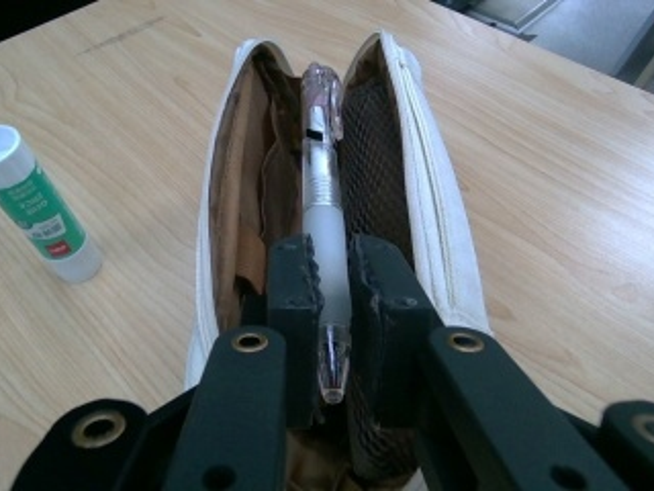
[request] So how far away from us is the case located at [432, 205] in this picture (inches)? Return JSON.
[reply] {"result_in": 5.7}
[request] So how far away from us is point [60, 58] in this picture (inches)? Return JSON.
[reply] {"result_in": 14.5}
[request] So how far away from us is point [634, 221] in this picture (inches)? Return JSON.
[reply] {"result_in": 11.4}
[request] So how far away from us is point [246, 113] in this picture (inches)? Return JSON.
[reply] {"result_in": 7.3}
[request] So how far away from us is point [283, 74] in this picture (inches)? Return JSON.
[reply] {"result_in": 9.0}
